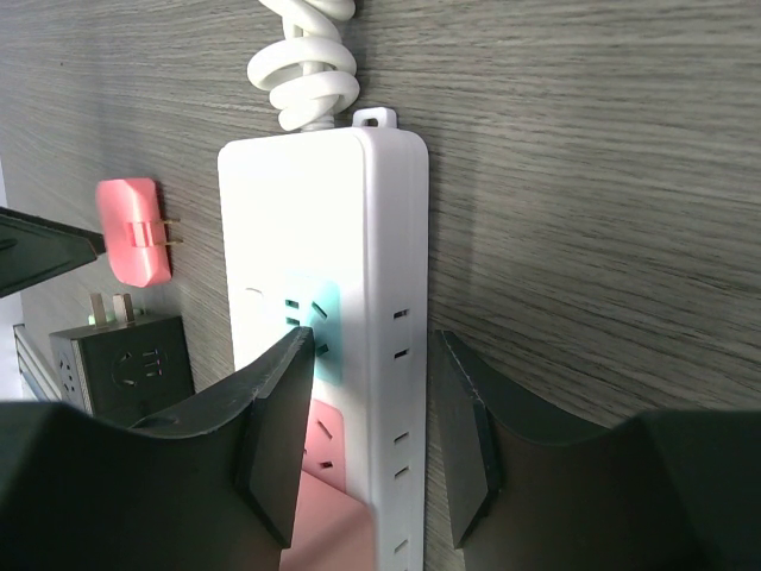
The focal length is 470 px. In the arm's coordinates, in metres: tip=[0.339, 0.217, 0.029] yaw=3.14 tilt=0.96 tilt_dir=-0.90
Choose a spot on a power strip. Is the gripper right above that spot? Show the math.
Power strip: at (370, 214)
Where the gripper would land: (373, 341)
Gap right in the picture ≈ 0.011 m
Gap up in the picture ≈ 0.041 m
Picture right, in the arm's axes = (cos(yaw), sin(yaw)) = (cos(3.14), sin(3.14)) = (-1.000, 0.002)
Picture up, in the arm's axes = (-sin(yaw), cos(yaw)) = (-0.002, -1.000)
Move = gap right * picture right + gap up * picture up = 0.011 * (-1.000, 0.002) + 0.041 * (-0.002, -1.000) = (-0.011, -0.041) m
New position = tip + move = (0.339, 0.217) + (-0.011, -0.041) = (0.328, 0.176) m
Length of the move = sqrt((-0.011)^2 + (-0.041)^2) = 0.042 m
Lined up (within 0.02 m)? 0.042 >= 0.02, so no
